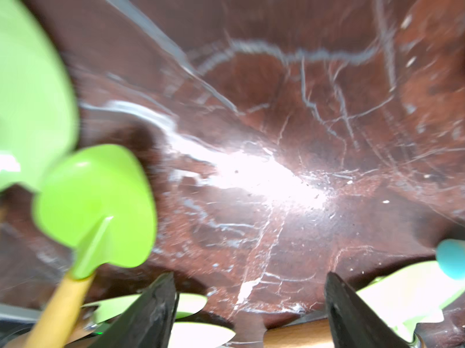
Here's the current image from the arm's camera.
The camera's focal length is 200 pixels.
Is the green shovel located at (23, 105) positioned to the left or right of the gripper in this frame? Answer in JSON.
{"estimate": "left"}

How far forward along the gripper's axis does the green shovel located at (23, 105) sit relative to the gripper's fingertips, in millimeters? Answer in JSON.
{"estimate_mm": 37}

